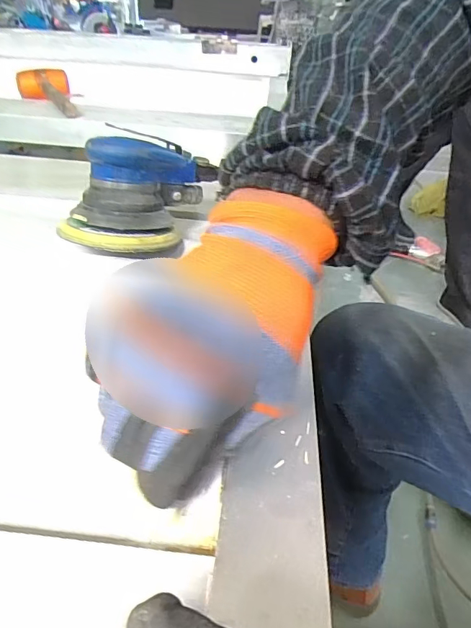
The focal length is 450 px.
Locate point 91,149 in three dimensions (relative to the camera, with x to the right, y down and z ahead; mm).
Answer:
(-129, -148, 406)

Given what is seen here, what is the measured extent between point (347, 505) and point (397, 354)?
0.24 meters

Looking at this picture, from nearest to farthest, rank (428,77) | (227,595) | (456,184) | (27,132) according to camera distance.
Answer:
(227,595) < (428,77) < (27,132) < (456,184)

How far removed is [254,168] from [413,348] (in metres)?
0.28

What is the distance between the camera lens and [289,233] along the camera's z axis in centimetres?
21.7

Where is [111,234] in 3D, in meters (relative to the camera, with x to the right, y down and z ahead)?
(-0.112, -0.072, 0.410)

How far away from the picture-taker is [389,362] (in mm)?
442

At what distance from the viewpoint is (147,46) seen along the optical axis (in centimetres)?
174.7

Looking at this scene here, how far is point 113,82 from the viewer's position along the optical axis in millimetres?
1322

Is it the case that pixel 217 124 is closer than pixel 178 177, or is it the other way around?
pixel 178 177

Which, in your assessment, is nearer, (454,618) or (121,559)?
(121,559)

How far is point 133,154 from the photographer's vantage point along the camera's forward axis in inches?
15.94

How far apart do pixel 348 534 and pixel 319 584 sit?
1.592 ft

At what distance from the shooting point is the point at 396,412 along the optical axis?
0.44 meters

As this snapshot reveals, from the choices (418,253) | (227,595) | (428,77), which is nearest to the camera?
(227,595)

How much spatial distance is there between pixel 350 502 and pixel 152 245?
1.330ft

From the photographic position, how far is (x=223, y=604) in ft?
0.62

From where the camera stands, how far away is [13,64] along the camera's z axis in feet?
4.51

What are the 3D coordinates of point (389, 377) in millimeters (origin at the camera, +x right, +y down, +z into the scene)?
(149, 62, 439)

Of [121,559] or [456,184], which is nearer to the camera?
[121,559]

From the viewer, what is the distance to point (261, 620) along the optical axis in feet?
0.60

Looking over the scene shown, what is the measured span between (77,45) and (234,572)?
2.02m

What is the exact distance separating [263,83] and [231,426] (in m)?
1.36
